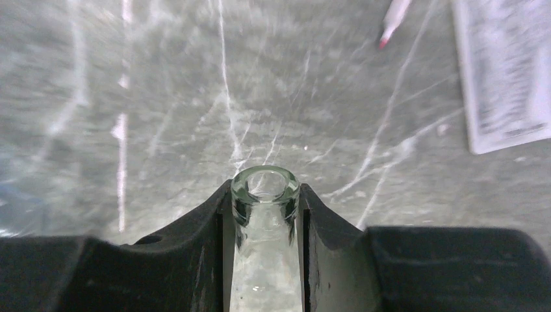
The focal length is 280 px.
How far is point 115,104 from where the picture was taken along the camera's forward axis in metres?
0.22

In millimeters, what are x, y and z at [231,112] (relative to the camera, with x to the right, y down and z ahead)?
(-39, -34, 224)

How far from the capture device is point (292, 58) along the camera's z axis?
219 mm

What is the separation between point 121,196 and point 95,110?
0.07m

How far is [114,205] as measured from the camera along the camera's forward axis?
23.3cm

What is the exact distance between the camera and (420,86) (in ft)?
0.74

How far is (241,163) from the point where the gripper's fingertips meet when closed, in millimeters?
87

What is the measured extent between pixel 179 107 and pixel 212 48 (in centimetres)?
5.2

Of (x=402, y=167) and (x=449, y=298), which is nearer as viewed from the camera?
(x=449, y=298)

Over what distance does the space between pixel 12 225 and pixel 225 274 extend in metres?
0.24

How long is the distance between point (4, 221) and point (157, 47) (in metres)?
0.19

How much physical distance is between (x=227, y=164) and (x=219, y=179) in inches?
0.54

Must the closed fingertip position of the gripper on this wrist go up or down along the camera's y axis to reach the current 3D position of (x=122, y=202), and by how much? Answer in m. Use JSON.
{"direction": "down", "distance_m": 0.021}

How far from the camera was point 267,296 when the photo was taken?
0.24 meters

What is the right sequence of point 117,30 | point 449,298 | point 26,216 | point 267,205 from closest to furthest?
point 449,298 → point 267,205 → point 117,30 → point 26,216

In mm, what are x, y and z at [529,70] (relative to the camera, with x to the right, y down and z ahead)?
(201, -68, 226)

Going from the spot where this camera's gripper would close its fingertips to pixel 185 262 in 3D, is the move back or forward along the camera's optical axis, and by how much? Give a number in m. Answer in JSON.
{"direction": "back", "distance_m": 0.086}

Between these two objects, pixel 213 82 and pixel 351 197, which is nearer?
pixel 213 82

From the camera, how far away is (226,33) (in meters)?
0.21

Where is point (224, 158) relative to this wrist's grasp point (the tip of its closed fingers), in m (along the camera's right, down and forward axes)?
(-0.040, -0.016, 0.081)

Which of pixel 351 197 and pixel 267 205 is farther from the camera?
pixel 351 197

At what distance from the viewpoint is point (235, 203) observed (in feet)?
0.42

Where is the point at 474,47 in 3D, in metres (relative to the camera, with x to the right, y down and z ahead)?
(0.153, -0.085, 0.221)

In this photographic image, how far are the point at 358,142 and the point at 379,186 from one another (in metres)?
0.04

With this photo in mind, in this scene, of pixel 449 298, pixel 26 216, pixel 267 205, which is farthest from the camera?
pixel 26 216

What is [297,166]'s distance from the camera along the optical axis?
23.4cm

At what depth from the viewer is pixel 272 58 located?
0.22m
